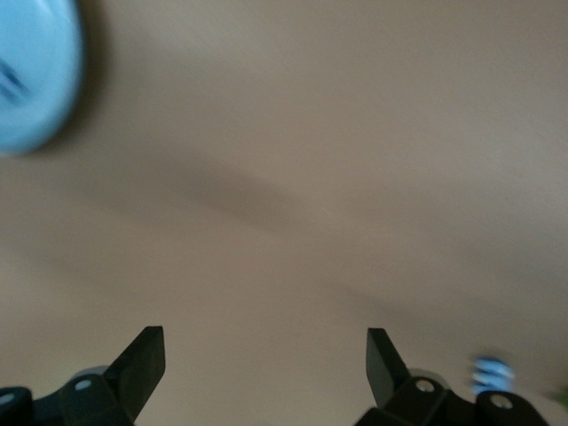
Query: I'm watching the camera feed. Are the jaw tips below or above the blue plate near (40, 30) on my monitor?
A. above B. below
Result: B
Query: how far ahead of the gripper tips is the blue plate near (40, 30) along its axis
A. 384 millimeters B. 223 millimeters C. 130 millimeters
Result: C
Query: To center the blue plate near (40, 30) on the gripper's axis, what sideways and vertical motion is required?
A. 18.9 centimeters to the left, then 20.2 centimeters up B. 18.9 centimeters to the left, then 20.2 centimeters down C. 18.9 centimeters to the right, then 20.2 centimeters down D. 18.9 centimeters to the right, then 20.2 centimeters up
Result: A
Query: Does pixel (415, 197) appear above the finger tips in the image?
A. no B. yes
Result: B
